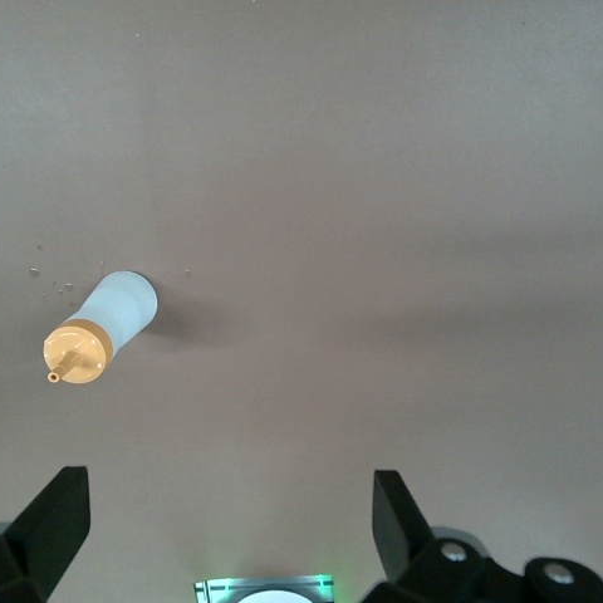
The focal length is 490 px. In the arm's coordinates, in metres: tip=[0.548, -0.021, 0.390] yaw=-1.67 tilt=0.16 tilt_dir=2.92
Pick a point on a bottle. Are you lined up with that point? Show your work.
Bottle: pixel (81, 348)
Where the gripper would land: (260, 261)
Gap right in the picture ≈ -0.146 m
Gap up in the picture ≈ -0.043 m
Picture right, in the arm's axes = (cos(yaw), sin(yaw)) = (cos(-1.67), sin(-1.67)) = (-0.099, -0.995)
Picture up, in the arm's axes = (-sin(yaw), cos(yaw)) = (0.995, -0.099)
Move = gap right × picture right + gap up × picture up = -0.146 × (-0.099, -0.995) + (-0.043) × (0.995, -0.099) = (-0.028, 0.150) m
Goal = tip + move = (0.548, -0.021) + (-0.028, 0.150) = (0.520, 0.129) m
Length of the move = √((-0.028)² + 0.150²) = 0.153 m
Lined up (within 0.02 m)? 0.153 ≥ 0.02, so no
